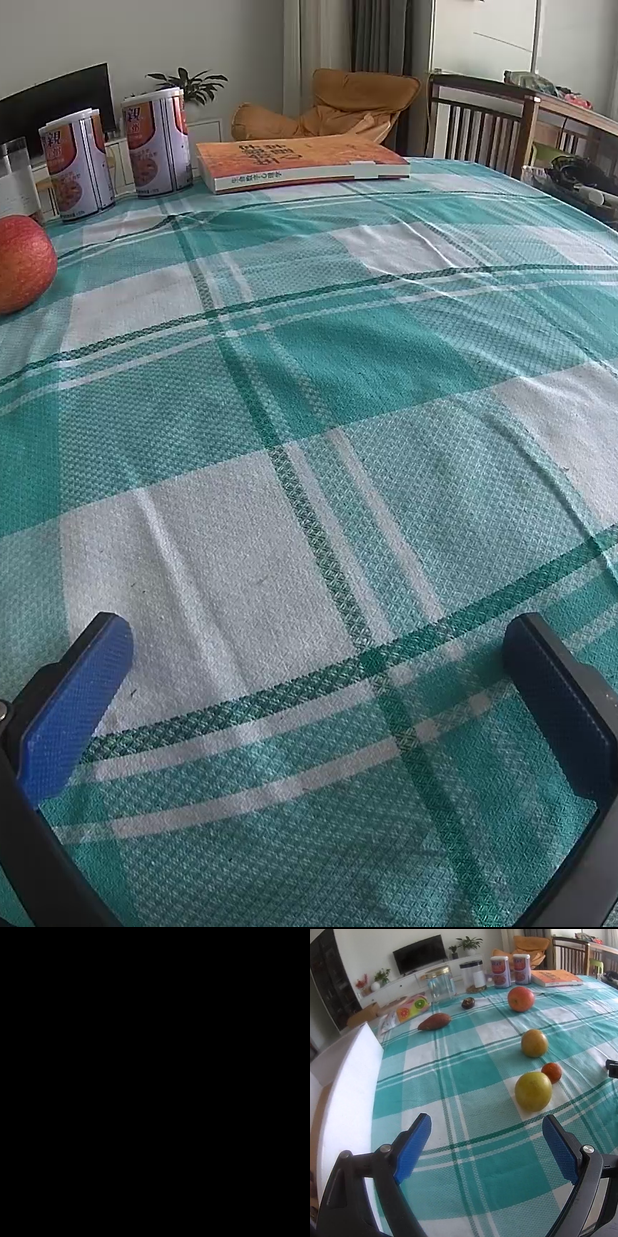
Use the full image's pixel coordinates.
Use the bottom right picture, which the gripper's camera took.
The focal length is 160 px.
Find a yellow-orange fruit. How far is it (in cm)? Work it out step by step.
Position in the image: (534, 1043)
Edge pixels: (534, 1028), (534, 1058)
Size in pixels = 1058 - 1028 = 30 px
Physical size ≈ 4.9 cm
Distance = focal length · physical size / size in pixels = 160 · 4.9 / 30 = 26.1 cm
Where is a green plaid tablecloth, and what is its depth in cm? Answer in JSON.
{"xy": [462, 1082], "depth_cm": 26.0}
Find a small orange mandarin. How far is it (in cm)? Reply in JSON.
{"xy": [551, 1072], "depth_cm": 21.8}
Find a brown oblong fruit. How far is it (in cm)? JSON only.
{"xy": [434, 1022], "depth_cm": 37.2}
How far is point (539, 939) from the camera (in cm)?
159.2
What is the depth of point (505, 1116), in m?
0.21
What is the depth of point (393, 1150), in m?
0.07
